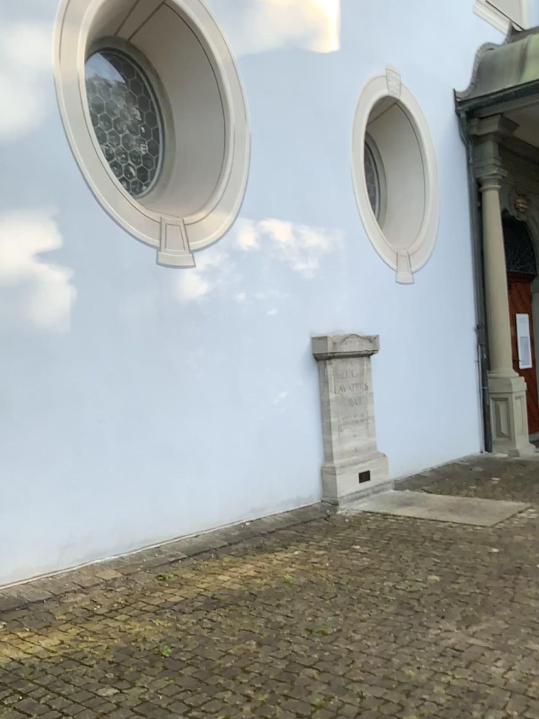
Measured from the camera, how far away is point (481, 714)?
8.80 feet

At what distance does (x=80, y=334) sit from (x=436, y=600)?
2.82 m

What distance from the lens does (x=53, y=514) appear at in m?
4.70

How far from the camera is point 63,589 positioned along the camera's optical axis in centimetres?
432

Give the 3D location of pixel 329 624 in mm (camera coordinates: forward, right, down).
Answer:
(3647, 296, 1315)

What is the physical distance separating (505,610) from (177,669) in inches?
66.7

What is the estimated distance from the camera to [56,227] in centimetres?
484

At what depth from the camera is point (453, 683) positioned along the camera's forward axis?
294 centimetres

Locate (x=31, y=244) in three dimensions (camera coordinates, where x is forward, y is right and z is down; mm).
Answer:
(4685, -1522, -737)

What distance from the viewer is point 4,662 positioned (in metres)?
3.29

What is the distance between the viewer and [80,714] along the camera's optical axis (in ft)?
9.14

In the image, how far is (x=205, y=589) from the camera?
4265mm

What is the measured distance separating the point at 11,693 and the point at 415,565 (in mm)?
2552

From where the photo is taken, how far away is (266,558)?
16.1 ft

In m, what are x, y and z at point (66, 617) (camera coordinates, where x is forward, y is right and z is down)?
(3.85, -1.07, 1.36)
